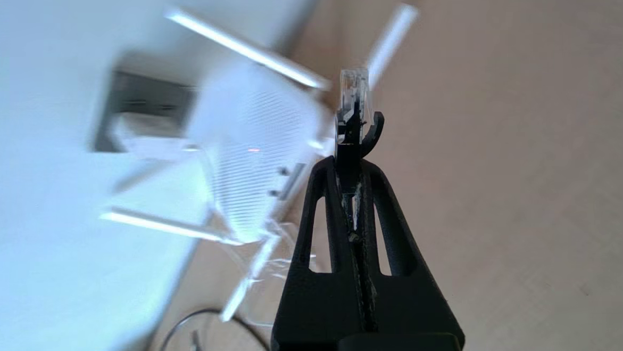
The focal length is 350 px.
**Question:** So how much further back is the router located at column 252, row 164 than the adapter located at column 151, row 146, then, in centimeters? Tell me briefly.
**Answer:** I'd say 13.3 centimeters.

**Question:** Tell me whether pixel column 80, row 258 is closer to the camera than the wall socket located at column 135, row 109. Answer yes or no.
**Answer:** no

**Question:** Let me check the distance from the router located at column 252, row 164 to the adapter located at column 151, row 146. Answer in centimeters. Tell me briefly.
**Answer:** It comes to 15.5 centimeters.

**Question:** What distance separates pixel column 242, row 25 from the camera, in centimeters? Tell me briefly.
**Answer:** Somewhere near 36.6 centimeters.

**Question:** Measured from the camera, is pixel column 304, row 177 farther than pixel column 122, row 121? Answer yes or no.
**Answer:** yes

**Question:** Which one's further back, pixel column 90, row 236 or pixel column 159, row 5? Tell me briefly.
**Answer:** The farther one is pixel column 90, row 236.

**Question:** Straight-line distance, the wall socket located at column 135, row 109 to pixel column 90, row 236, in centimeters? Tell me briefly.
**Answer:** I'd say 17.2 centimeters.

